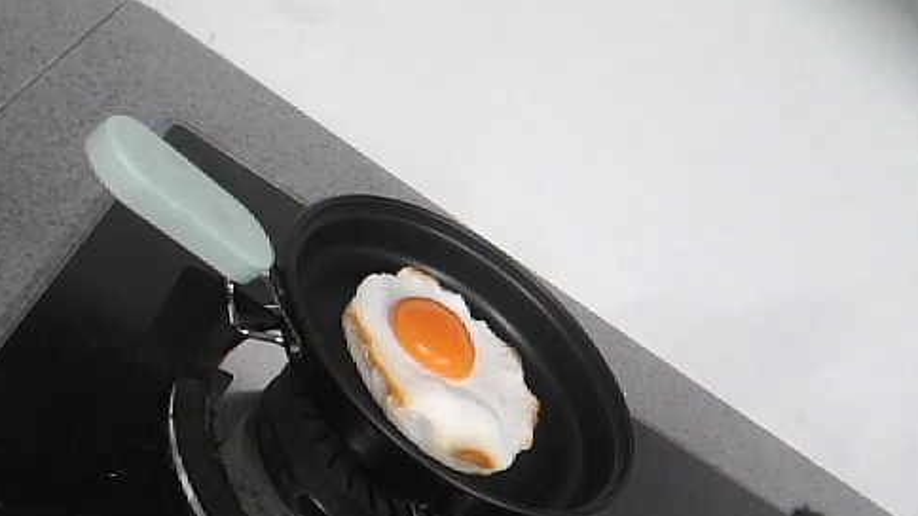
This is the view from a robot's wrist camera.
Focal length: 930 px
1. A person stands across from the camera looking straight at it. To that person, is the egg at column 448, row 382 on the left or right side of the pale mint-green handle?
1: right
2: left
2: left
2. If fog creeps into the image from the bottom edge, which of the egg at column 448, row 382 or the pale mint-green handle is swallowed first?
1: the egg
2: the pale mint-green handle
1: the egg
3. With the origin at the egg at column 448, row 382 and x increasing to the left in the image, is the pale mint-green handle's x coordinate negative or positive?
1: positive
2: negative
1: positive
